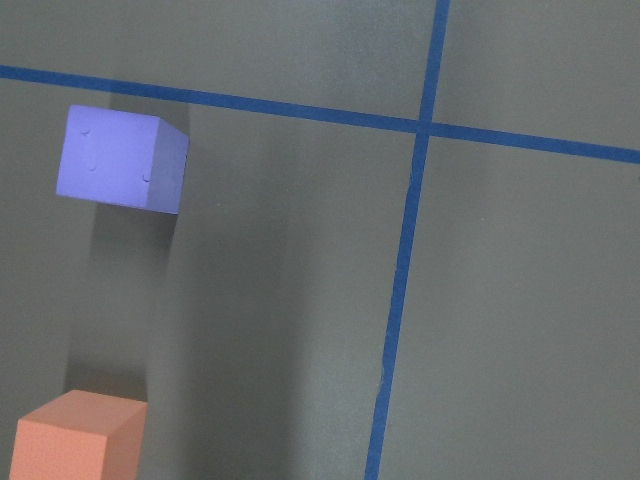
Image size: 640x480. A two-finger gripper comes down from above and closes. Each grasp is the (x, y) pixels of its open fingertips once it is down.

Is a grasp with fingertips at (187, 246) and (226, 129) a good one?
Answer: No

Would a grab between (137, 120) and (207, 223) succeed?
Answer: No

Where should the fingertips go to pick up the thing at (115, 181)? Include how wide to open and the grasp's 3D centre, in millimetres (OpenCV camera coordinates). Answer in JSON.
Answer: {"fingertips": [[128, 219], [129, 109]], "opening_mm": 78, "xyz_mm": [-136, -52, 328]}

